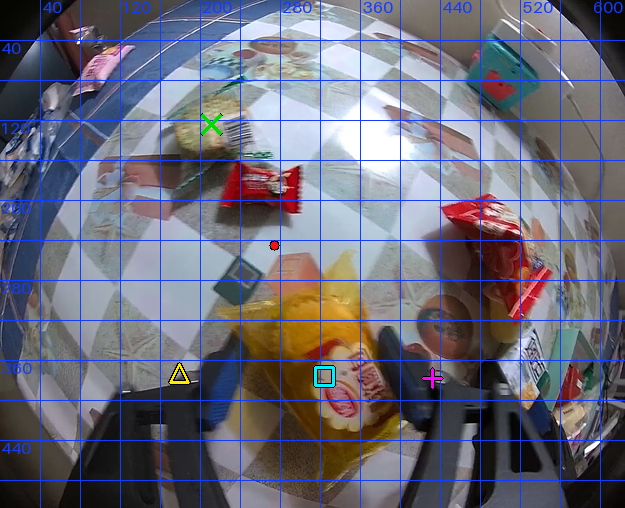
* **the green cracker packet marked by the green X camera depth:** 12.0 centimeters
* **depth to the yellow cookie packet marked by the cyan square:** 8.7 centimeters
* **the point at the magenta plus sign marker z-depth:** 7.1 centimeters
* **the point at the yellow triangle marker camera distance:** 11.6 centimeters
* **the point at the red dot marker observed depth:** 13.4 centimeters
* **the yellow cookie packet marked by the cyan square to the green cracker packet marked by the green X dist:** 15.0 centimeters
